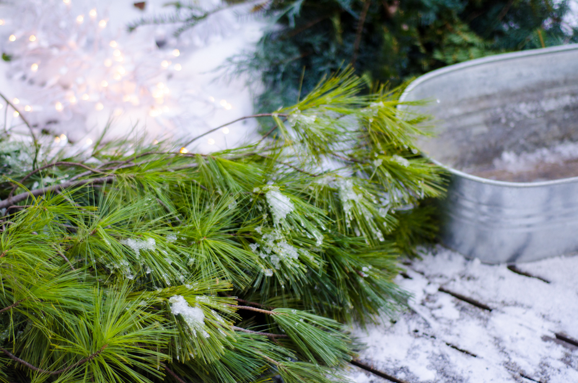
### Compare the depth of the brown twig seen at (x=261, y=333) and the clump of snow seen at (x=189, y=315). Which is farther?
brown twig

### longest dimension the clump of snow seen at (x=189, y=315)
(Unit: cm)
5.6

